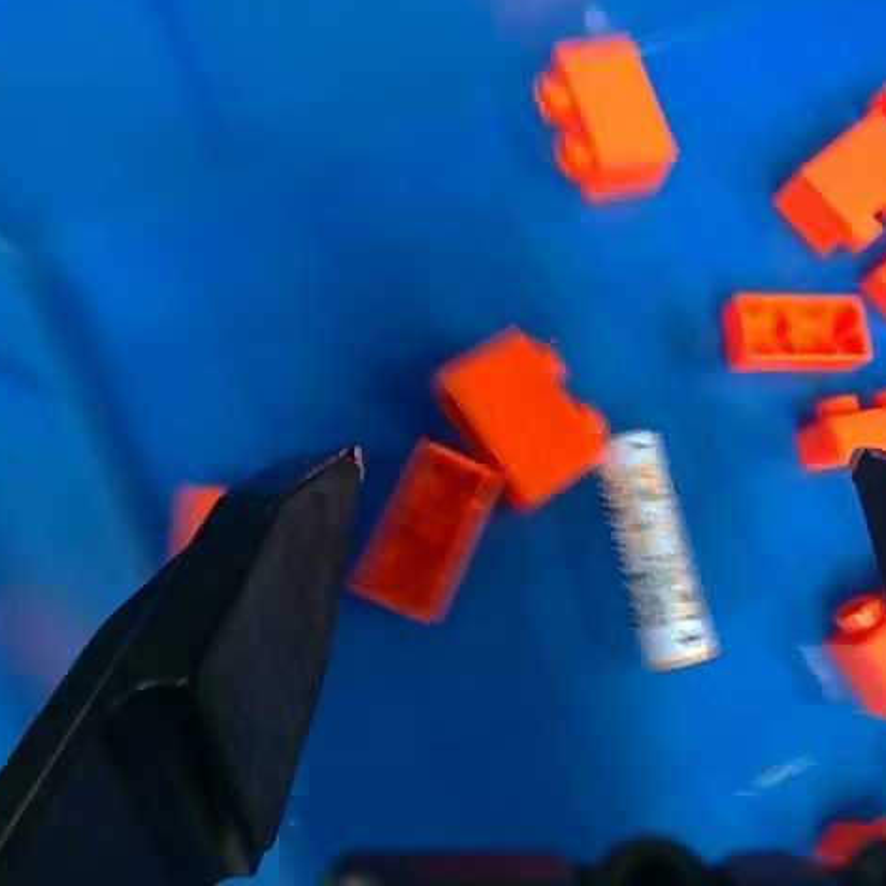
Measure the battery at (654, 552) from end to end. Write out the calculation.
Real span: about 4.5 cm
Endpoints: (624, 435), (684, 666)
Span in pixels = sqrt((684 - 624)^2 + (666 - 435)^2) = 239 px
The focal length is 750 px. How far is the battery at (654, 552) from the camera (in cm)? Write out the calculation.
Depth = focal length * real span / span in pixels = 750 * 4.5 / 239 = 14.1 cm
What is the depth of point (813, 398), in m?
0.168
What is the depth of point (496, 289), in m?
0.158
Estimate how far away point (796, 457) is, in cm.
16.4
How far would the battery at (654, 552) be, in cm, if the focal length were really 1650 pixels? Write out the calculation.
Depth = focal length * real span / span in pixels = 1650 * 4.5 / 239 = 31.1 cm
